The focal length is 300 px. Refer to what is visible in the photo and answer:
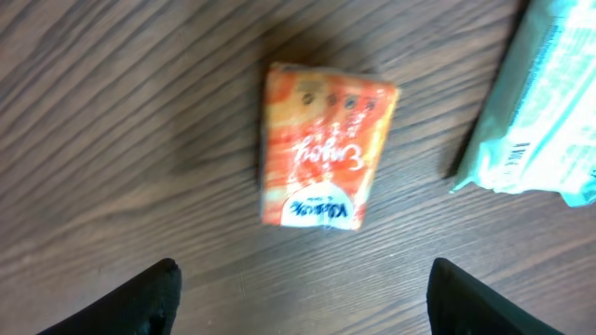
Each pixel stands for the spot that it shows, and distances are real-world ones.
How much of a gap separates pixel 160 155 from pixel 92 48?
0.06 m

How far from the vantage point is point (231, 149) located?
0.16 meters

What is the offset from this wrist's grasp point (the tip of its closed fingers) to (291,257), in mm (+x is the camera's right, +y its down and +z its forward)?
(-4, 24, 101)

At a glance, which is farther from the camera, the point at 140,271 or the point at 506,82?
the point at 140,271

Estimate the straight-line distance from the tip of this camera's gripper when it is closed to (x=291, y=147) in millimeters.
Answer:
55

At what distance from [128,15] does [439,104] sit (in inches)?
5.78

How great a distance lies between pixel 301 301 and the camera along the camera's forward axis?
0.715ft

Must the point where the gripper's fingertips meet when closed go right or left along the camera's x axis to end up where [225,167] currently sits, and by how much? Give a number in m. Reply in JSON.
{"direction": "left", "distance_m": 0.038}

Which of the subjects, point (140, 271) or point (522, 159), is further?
point (140, 271)

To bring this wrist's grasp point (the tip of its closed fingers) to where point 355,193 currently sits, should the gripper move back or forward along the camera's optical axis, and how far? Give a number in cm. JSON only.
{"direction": "forward", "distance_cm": 4.7}

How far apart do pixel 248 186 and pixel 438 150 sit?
0.10m

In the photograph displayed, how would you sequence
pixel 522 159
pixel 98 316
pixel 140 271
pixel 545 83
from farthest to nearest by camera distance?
1. pixel 140 271
2. pixel 522 159
3. pixel 545 83
4. pixel 98 316

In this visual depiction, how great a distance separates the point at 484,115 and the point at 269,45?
0.357 feet

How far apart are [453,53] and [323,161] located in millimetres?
78

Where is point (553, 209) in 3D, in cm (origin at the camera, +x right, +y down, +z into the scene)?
(15.7, 2.6, 18.5)

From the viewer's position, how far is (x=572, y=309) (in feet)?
0.76

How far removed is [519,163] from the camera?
5.70 inches

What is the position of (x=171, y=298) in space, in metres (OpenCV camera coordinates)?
(-0.038, 0.039, 0.089)

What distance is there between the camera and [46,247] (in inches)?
7.36

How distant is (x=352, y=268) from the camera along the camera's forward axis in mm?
203

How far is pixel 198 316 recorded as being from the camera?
8.78 inches

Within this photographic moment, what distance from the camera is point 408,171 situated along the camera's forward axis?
168 millimetres

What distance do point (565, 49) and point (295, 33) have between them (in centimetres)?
10.6

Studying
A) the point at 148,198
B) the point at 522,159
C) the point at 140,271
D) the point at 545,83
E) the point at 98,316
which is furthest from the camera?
the point at 140,271

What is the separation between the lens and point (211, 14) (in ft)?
0.42

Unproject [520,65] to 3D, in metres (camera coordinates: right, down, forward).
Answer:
(0.094, -0.043, 0.127)
